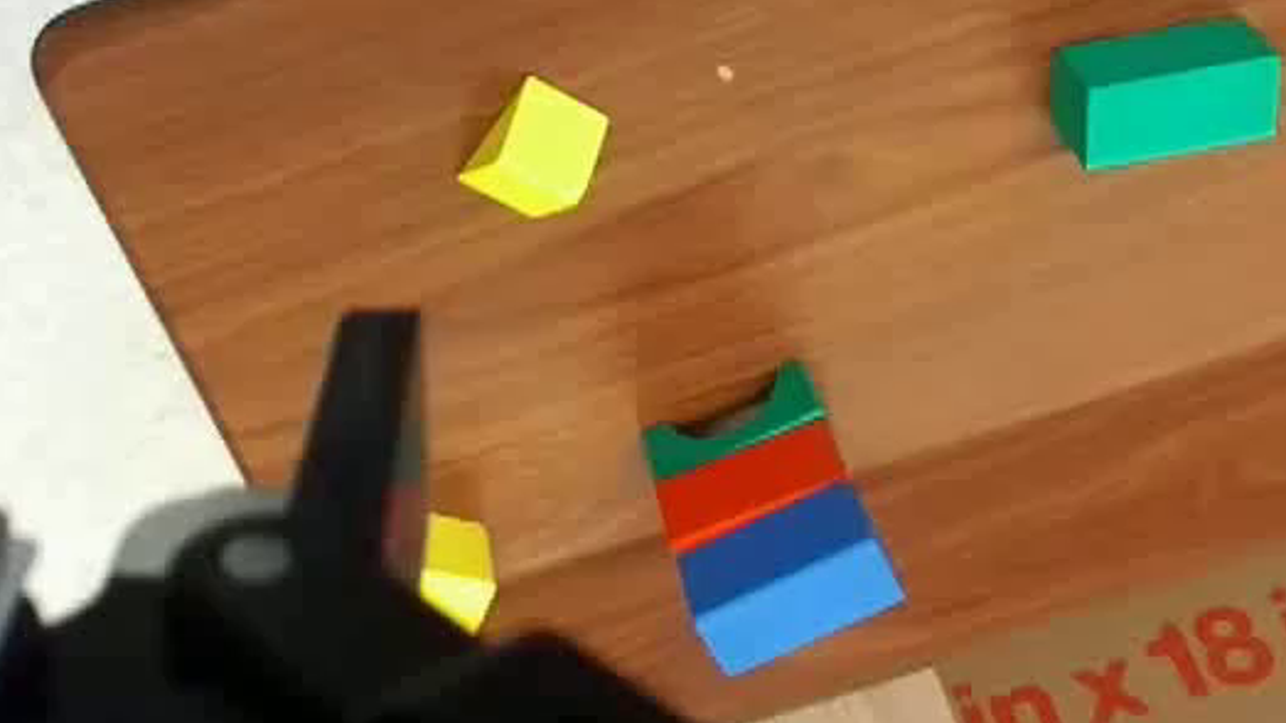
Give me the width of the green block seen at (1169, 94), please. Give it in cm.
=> 3.9
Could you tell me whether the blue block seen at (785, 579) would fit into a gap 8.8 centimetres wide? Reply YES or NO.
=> YES
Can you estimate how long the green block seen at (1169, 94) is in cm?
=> 6.8
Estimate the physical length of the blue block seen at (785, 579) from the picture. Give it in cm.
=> 6.2
